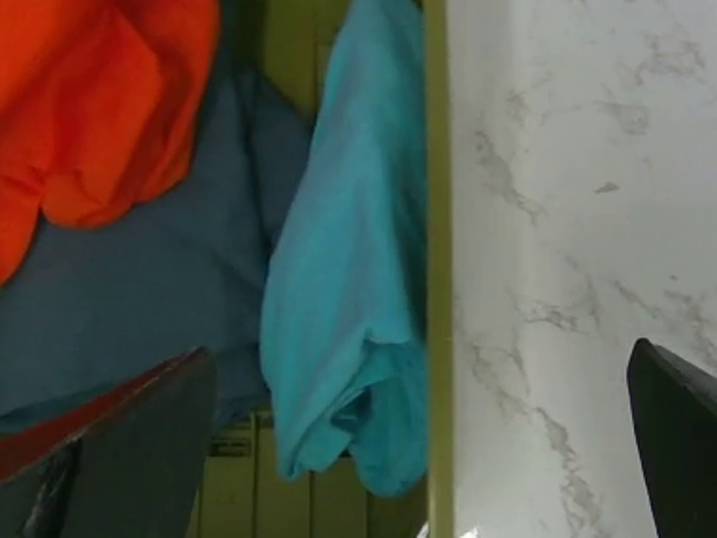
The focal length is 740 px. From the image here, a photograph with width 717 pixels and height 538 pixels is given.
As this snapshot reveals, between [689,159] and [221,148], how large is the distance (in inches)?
10.27

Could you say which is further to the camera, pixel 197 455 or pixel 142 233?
pixel 142 233

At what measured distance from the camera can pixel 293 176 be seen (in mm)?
420

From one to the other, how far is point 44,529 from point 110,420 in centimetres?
2.2

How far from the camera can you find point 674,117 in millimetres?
409

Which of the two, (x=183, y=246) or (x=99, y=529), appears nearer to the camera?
(x=99, y=529)

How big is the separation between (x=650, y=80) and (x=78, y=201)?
320 mm

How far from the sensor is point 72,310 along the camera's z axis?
0.40 meters

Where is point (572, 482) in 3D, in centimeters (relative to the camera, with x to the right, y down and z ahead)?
(11.7, 11.6, 39.4)

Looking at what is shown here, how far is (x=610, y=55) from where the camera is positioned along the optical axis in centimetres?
42.4

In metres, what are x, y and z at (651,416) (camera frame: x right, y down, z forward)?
(0.054, 0.027, 0.132)

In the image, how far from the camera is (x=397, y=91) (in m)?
0.32

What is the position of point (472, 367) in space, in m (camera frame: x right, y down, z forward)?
(0.065, 0.056, 0.416)

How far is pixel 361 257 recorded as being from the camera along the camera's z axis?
287mm

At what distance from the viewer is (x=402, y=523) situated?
39.9cm

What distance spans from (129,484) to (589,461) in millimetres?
333

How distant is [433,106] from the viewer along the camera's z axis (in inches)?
10.49

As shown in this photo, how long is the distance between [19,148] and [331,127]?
0.530 feet

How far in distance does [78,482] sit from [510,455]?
0.34m

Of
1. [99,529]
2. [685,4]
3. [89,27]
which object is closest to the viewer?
[99,529]

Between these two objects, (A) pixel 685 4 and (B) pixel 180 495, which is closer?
(B) pixel 180 495

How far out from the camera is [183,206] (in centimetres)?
40.4

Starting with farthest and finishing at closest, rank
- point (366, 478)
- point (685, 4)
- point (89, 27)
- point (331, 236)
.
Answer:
point (685, 4), point (366, 478), point (89, 27), point (331, 236)
